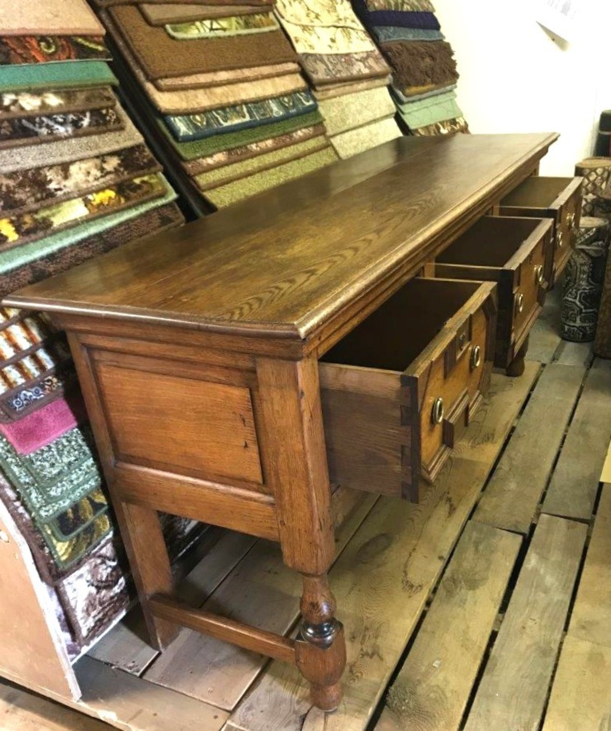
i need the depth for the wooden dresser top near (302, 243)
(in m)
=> about 2.665 m
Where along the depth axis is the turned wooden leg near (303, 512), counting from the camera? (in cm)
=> about 245.6 cm
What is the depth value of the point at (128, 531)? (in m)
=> about 2.782 m
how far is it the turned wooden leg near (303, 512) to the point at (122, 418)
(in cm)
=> about 50.4 cm
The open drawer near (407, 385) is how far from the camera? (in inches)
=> about 91.3 in
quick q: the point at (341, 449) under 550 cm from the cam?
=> yes
